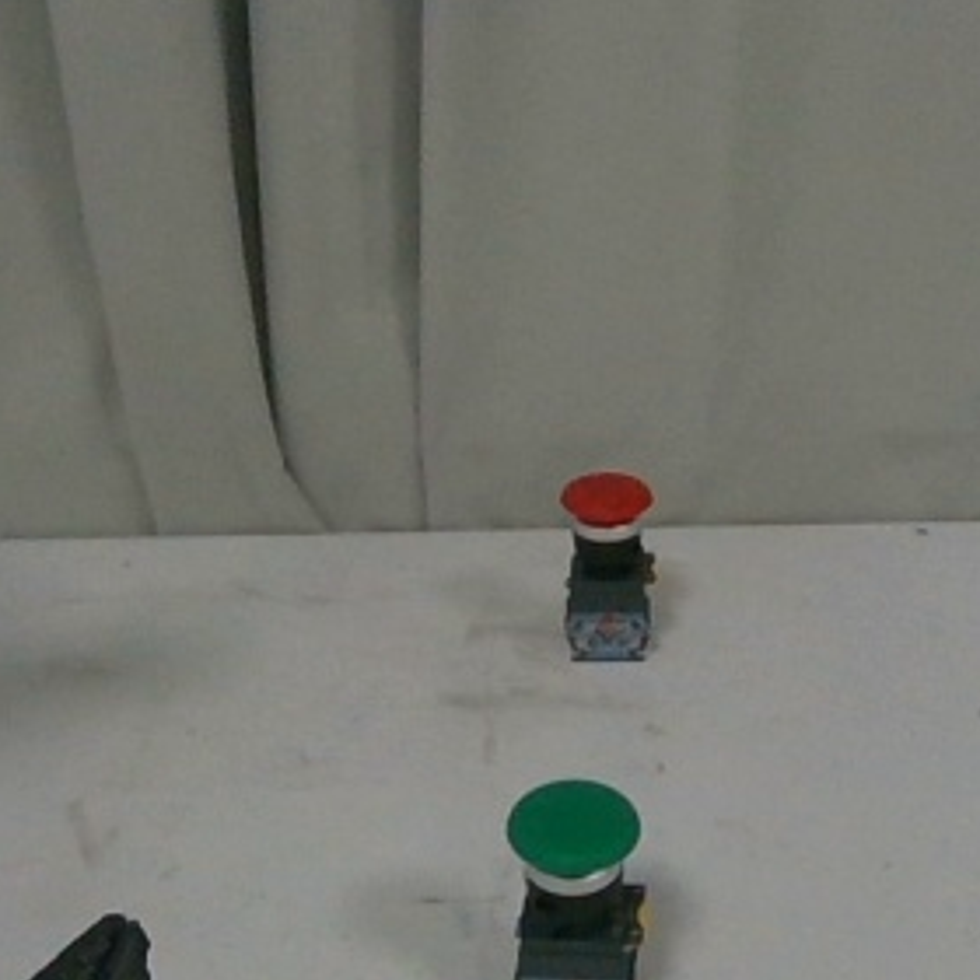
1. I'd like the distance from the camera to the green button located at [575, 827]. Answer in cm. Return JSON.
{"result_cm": 41.1}
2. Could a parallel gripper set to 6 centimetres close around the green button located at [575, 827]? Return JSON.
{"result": true}
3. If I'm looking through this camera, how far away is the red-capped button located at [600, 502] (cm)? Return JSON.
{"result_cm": 57.6}
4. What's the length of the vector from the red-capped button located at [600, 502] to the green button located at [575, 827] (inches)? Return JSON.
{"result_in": 7.8}
